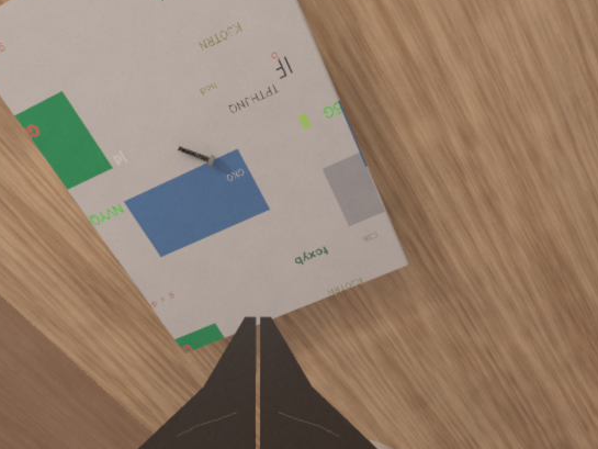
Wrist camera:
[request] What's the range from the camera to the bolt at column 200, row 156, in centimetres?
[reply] The bolt at column 200, row 156 sits about 27.4 centimetres away.
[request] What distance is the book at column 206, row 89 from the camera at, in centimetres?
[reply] Estimated at 26.2 centimetres.
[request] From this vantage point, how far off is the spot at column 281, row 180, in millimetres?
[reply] Its depth is about 288 millimetres.
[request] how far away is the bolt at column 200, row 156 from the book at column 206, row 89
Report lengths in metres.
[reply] It comes to 0.033 metres.
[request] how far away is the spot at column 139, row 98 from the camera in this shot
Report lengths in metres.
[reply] Its depth is about 0.261 metres.
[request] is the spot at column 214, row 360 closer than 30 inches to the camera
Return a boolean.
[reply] true
